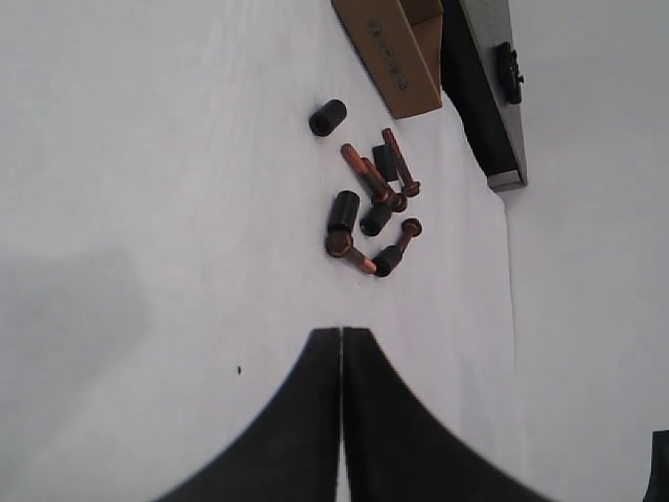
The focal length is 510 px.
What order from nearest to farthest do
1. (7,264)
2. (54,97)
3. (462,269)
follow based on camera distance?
(7,264) → (54,97) → (462,269)

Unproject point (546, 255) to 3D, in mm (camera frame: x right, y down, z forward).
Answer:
(398, 51, 981)

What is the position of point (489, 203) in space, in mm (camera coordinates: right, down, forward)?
(288, -48, 966)

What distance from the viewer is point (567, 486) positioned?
80.5cm

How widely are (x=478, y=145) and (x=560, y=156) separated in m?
0.221

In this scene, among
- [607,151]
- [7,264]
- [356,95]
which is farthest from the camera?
[607,151]

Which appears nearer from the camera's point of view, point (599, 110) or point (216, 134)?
point (216, 134)

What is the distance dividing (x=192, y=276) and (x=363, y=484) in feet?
0.633

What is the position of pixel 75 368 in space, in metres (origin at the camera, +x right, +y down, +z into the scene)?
(-0.095, 0.051, 0.190)

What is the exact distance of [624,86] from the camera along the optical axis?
3.431ft

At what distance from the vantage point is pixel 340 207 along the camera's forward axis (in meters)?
0.386

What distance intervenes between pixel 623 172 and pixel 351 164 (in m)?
0.754

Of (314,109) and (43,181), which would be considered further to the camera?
(314,109)

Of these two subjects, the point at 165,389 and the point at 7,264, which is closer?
the point at 7,264

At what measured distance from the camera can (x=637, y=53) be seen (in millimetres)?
1060

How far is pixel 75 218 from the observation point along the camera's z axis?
200mm

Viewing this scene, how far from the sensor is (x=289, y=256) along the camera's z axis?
32.8cm

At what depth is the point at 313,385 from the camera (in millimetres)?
89

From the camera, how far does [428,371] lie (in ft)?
1.718

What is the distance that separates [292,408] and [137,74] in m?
0.205

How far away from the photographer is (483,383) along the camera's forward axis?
712 mm

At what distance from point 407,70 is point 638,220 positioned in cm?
64.3

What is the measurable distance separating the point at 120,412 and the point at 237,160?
0.482 feet
